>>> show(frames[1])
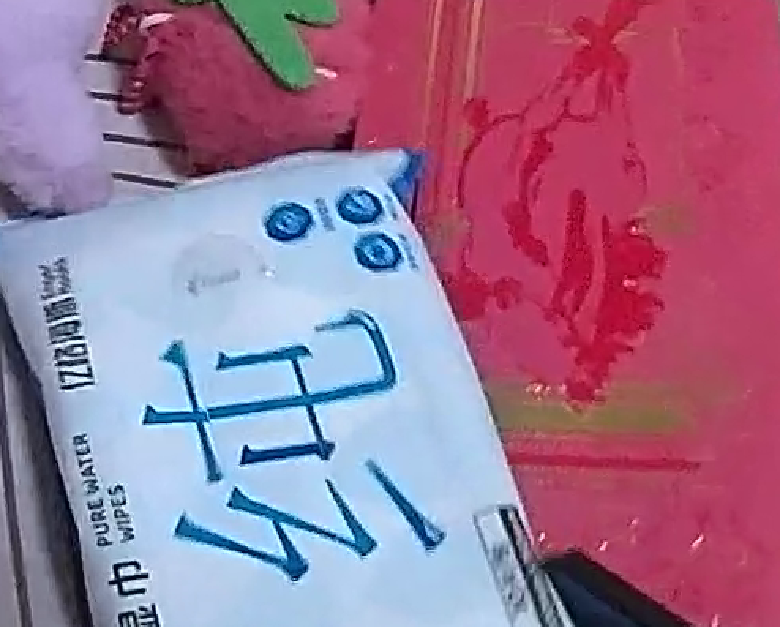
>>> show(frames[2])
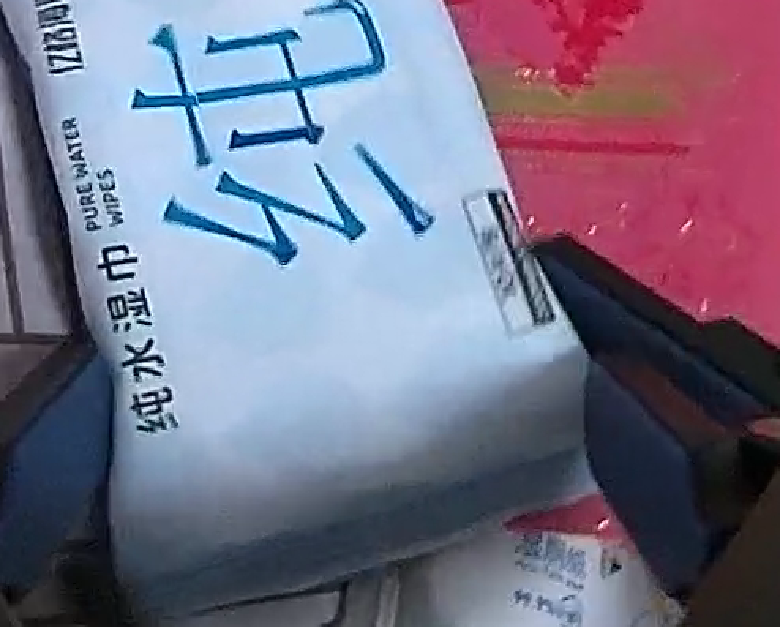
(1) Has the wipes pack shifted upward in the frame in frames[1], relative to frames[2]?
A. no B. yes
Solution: A. no
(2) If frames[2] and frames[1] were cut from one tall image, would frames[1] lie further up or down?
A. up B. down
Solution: A. up
